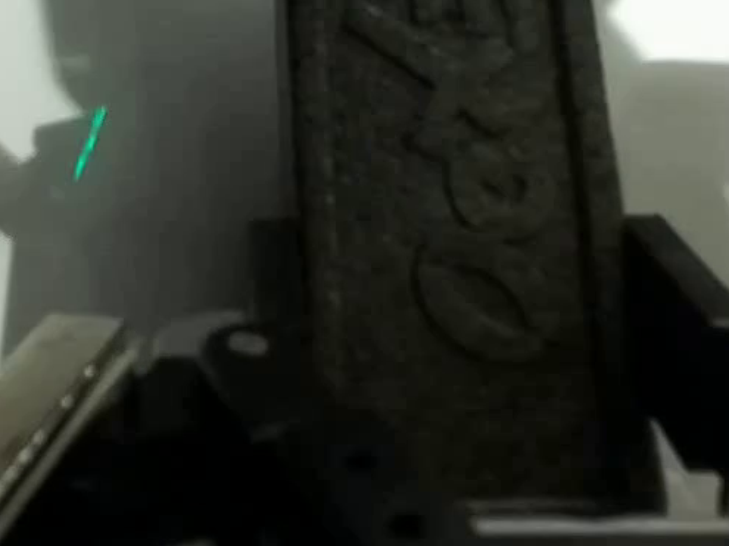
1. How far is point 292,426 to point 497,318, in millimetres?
58 mm
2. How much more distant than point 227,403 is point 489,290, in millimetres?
42 mm
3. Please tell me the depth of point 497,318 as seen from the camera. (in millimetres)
154 mm
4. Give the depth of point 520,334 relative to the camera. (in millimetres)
154 mm
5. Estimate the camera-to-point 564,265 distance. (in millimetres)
158 mm
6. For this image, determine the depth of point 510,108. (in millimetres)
161 mm
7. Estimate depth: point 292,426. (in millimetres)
103 mm
